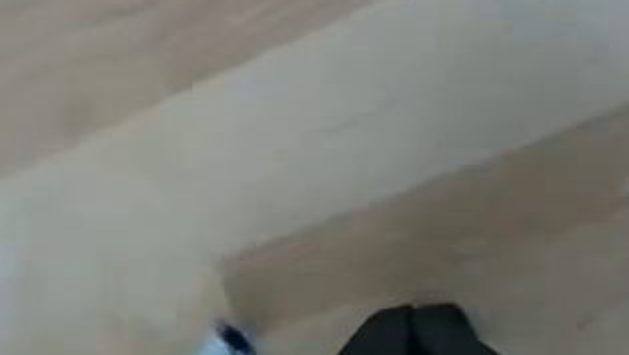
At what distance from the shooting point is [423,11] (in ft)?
0.34

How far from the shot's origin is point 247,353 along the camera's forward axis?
11.6cm

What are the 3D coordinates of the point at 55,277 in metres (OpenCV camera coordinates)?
(-0.050, 0.019, 0.124)

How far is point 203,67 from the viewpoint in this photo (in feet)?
0.37

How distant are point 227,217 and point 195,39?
0.03 metres

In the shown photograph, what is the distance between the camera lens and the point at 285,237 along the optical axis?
0.366 feet

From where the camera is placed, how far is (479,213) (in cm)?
10.3

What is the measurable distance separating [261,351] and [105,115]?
51 mm

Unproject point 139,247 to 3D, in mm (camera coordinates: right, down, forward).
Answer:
(-32, 13, 119)

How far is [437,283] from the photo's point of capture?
10.6 centimetres

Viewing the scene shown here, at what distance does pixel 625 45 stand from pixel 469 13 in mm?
23

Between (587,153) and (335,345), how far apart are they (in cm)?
5.2

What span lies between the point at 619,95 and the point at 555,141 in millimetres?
11

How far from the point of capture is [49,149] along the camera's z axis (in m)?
0.12

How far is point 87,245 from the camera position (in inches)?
4.79

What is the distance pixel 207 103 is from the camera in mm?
113

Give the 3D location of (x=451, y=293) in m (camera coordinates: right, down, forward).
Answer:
(0.023, 0.019, 0.105)

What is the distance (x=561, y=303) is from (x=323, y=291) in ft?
0.13
